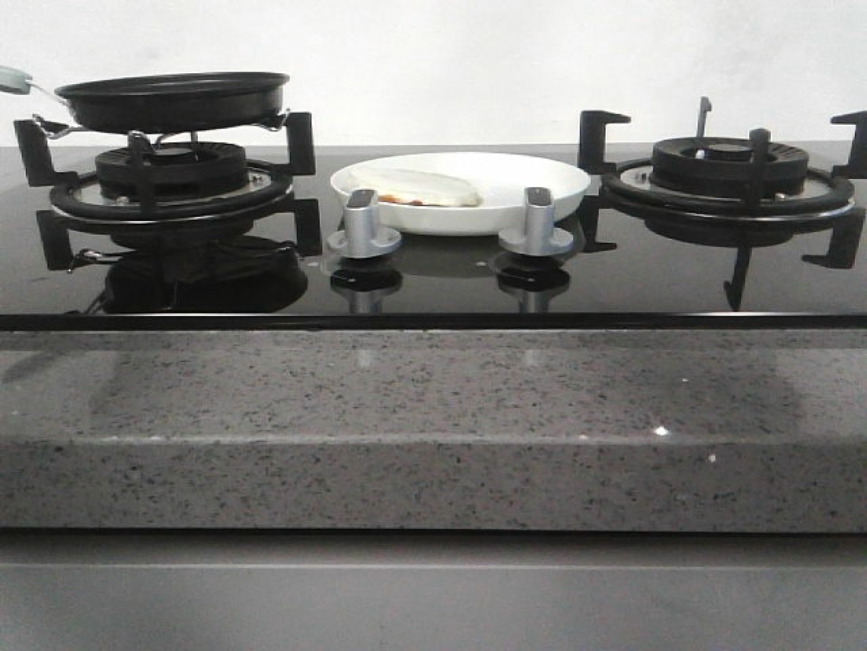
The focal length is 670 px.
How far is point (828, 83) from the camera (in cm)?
75.4
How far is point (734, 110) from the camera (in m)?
0.766
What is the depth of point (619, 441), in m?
0.232
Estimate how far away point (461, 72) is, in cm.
75.5
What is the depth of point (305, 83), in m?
0.766
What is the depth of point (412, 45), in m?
0.748
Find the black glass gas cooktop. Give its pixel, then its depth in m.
(445, 273), 0.411 m
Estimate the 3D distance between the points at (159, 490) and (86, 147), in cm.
69.4
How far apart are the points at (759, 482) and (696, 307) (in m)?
0.666
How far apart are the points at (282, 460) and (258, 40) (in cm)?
64.9
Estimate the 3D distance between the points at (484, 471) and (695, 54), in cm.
68.1
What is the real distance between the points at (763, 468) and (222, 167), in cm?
41.6
